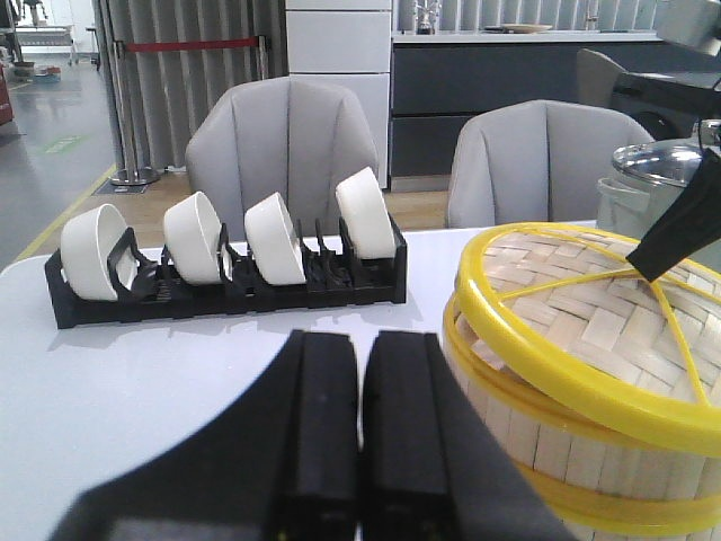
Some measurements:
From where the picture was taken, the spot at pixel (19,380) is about 21.3in away.
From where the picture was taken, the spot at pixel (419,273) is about 30.0in away.
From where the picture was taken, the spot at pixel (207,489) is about 2.5in away.
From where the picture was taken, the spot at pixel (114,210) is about 26.4in away.
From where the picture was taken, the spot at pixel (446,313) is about 15.5in away.
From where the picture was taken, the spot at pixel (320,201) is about 58.7in away.
